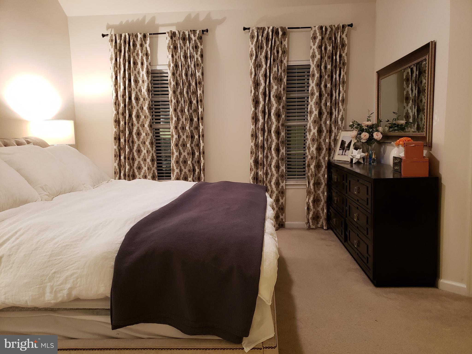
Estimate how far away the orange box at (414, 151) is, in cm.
277.7
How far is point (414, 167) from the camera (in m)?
2.705
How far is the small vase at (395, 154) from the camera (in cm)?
326.8
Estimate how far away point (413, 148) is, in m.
2.716
